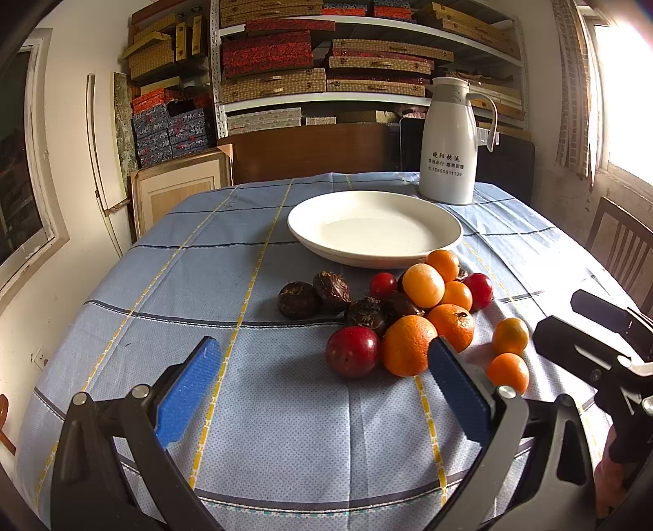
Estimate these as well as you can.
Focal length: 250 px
With pixel x growing to the right, is the x of the white jug at (449, 141) minus the x of the dark wrinkled fruit at (298, 301) positive or negative? positive
If the dark wrinkled fruit at (298, 301) were pushed toward the left edge of the photo, would it get horizontally farther from the large orange at (404, 343)? yes
To put the white jug at (449, 141) at the image centre by sliding the object itself, should it move left or right? left
Applying a synthetic depth-of-field filter focused right near the lens, which would lose more detail, the white jug at (449, 141) or the large orange at (404, 343)? the white jug
Someone ordered these by distance from the lens, farthest first: the dark wrinkled fruit at (298, 301), then the white jug at (449, 141). Is that wrong or correct? wrong
If they were exactly equal in size, which would fill less of the frame: the large orange at (404, 343) or the dark wrinkled fruit at (298, 301)? the dark wrinkled fruit
